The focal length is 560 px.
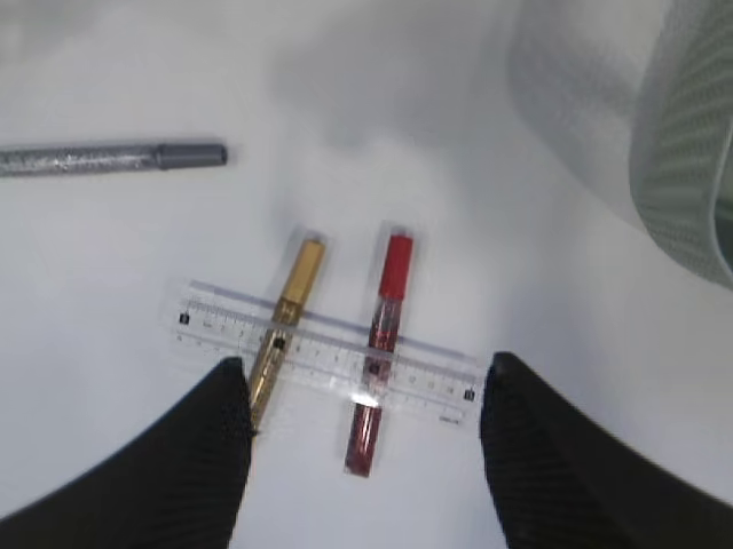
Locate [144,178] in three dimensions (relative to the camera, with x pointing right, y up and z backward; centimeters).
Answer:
(-11.8, 3.9, -29.9)

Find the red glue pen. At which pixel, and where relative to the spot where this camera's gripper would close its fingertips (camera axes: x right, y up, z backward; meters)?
(394, 269), offset (0.014, 0.017, -0.164)

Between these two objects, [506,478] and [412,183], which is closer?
[506,478]

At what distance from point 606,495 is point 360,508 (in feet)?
0.871

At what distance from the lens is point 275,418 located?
306 mm

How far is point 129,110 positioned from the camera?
29.6 centimetres

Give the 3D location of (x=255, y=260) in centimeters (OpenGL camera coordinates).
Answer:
(-6.0, -0.4, -29.9)

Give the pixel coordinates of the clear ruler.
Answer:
(326, 351)

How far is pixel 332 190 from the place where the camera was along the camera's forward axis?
0.962ft

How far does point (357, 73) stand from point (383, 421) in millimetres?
183

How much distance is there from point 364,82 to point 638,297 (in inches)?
7.01

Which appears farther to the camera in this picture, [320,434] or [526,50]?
[320,434]

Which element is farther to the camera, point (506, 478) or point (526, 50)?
point (526, 50)

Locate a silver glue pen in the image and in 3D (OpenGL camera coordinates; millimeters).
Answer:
(109, 158), at (-133, 49, -290)

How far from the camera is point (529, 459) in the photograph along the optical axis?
3.58 inches

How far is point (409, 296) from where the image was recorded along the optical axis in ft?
0.972

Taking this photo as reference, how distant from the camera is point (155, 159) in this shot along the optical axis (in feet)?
0.940

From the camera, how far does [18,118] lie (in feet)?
0.983

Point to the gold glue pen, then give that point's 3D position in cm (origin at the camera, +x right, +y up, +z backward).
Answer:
(283, 320), at (-4.5, -3.5, -29.3)

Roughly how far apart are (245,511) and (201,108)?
220 millimetres

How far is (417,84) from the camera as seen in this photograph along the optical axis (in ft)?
0.939
